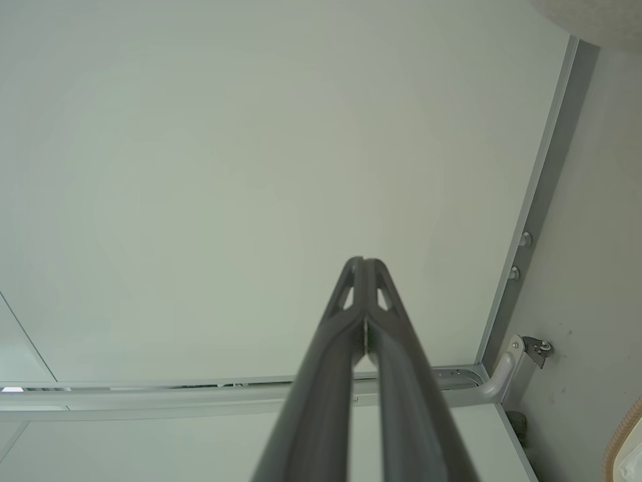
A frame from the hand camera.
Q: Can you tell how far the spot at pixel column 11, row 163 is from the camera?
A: 61.3cm.
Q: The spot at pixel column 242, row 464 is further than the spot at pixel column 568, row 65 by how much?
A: 16.1cm.
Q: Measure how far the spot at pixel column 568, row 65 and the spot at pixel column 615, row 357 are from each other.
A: 52.1cm.
